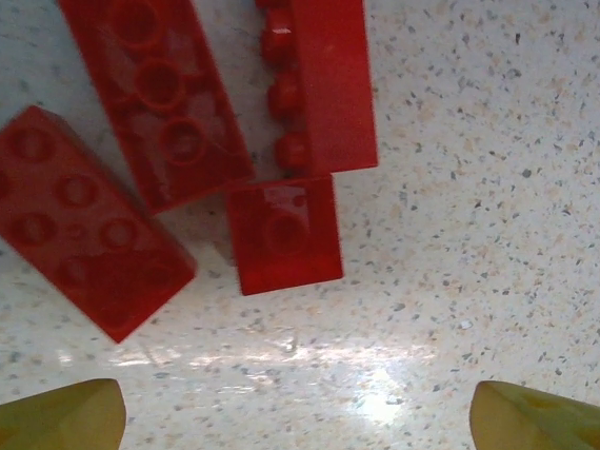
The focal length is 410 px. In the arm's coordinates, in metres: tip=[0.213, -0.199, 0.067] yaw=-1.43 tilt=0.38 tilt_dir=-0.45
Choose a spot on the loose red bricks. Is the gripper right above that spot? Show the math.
Loose red bricks: at (153, 95)
Going straight down, the gripper lands at: (262, 324)
Gap right in the image ≈ -0.031 m
Gap up in the image ≈ 0.073 m
Image right, in the arm's axes = (cos(yaw), sin(yaw)) = (cos(-1.43), sin(-1.43)) = (0.140, -0.990)
Image up, in the arm's axes = (-sin(yaw), cos(yaw)) = (0.990, 0.140)
Move = gap right × image right + gap up × image up = -0.031 × (0.140, -0.990) + 0.073 × (0.990, 0.140) = (0.068, 0.041) m
New position = tip + move = (0.213, -0.199) + (0.068, 0.041) = (0.281, -0.158) m
Length of the move = √(0.068² + 0.041²) = 0.079 m
Lined up (within 0.02 m)? 0.079 ≥ 0.02, so no
